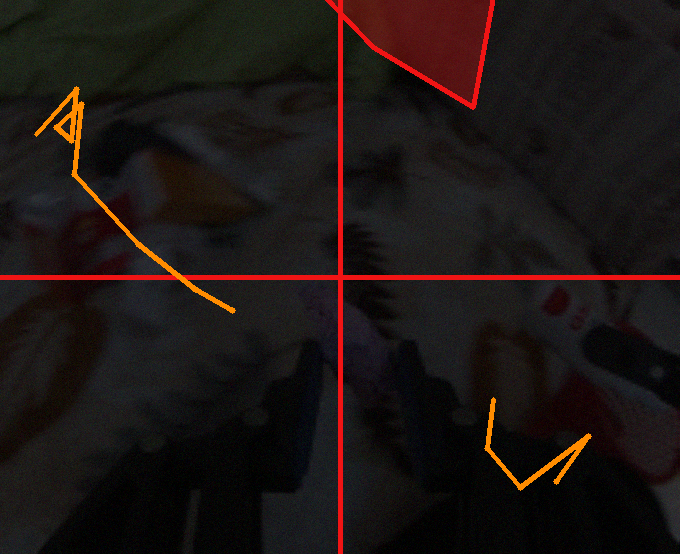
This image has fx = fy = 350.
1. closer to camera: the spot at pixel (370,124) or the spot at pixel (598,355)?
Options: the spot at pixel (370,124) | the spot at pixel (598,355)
the spot at pixel (598,355)
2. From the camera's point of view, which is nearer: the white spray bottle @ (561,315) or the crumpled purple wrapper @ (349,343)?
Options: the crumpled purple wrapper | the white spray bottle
the crumpled purple wrapper
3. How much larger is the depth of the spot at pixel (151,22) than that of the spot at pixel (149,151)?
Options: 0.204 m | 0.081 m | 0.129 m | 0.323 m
0.204 m
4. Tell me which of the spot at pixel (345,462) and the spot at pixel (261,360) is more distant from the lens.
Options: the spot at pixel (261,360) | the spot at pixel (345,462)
the spot at pixel (261,360)
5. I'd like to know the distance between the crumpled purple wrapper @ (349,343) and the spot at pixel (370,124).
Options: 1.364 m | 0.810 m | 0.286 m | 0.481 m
0.481 m
